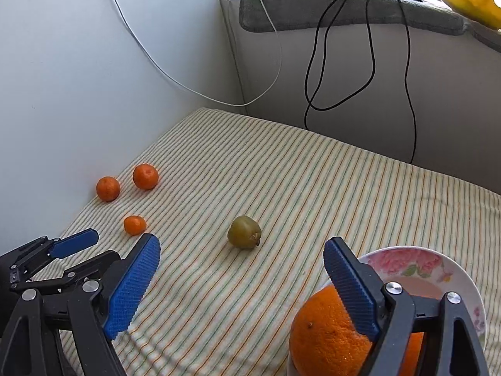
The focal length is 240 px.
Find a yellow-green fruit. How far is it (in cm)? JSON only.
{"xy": [245, 233], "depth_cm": 22.3}
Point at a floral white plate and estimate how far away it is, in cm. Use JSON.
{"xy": [425, 273], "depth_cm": 14.8}
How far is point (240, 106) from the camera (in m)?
0.566
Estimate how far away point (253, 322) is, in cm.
17.8
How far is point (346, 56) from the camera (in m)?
0.336
